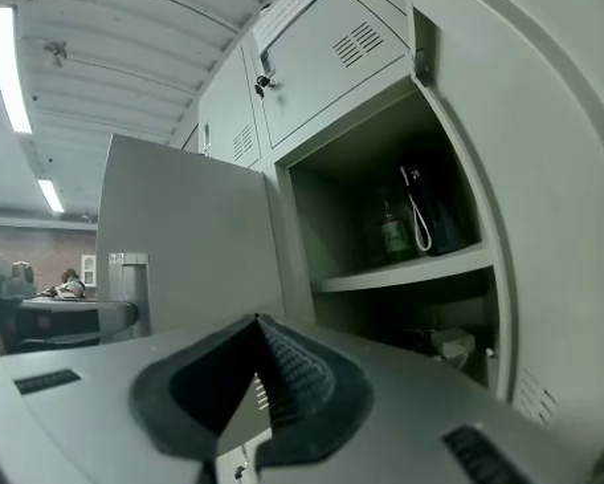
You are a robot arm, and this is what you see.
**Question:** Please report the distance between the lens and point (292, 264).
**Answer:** In camera coordinates, point (292, 264) has a depth of 31.0 cm.

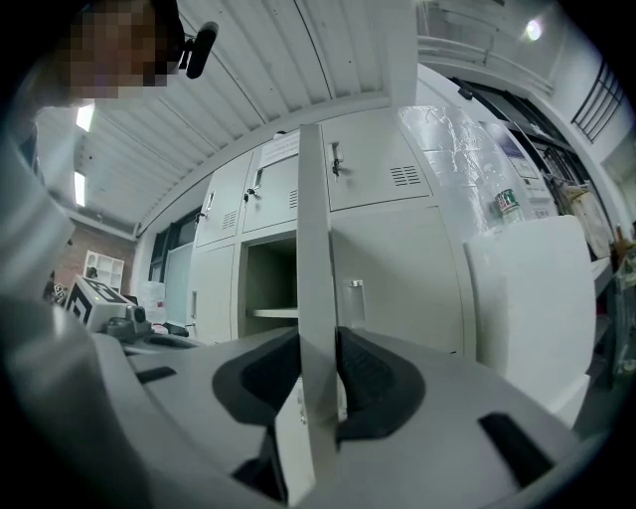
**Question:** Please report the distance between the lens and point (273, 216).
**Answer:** In camera coordinates, point (273, 216) has a depth of 42.6 cm.

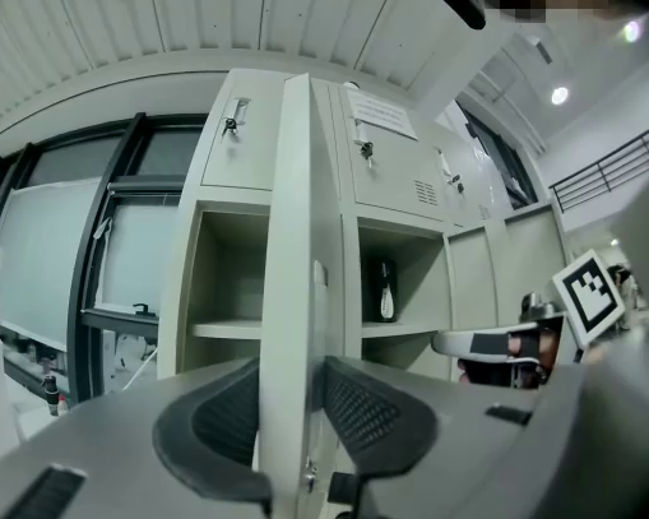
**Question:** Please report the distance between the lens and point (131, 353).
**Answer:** In camera coordinates, point (131, 353) has a depth of 78.1 cm.

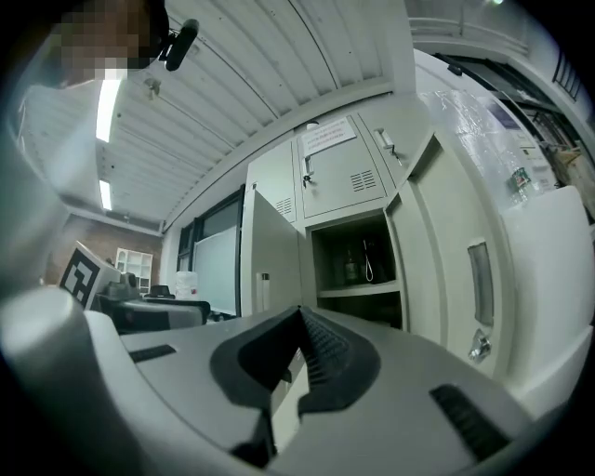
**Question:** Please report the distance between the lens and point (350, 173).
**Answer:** In camera coordinates, point (350, 173) has a depth of 41.6 cm.

